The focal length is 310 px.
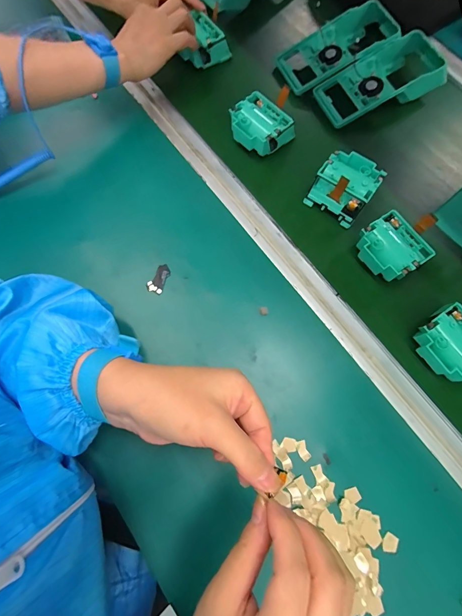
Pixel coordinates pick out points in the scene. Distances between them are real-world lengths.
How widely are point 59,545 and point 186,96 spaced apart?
0.589 meters

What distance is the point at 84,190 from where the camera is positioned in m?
0.485

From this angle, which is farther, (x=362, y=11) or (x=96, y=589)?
(x=362, y=11)

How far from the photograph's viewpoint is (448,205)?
0.404 m

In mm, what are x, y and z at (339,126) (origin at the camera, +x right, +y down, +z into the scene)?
(166, -278, 486)

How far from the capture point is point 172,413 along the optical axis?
0.203m

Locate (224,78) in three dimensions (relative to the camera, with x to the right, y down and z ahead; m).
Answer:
(-0.012, -0.376, 0.514)

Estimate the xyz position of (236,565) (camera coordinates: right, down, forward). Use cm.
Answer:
(0.3, 16.1, 19.6)

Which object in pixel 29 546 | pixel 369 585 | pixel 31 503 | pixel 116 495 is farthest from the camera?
pixel 116 495

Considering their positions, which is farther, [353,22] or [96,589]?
[353,22]

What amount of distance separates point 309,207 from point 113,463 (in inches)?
15.99

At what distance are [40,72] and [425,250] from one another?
1.628 ft

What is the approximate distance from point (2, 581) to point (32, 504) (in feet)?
0.164

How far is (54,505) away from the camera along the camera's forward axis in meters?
0.215

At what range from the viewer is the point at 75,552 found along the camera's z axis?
22.9 cm

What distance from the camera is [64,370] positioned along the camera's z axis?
23.5 centimetres

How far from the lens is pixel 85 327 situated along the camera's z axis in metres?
0.279

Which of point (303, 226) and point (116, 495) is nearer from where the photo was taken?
point (116, 495)

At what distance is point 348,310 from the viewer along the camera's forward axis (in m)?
0.397

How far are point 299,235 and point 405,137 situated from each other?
0.242m

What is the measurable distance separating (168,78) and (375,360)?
1.767 ft

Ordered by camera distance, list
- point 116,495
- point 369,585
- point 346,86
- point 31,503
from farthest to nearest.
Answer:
point 346,86 → point 116,495 → point 369,585 → point 31,503

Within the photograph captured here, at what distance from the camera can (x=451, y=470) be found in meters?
0.348
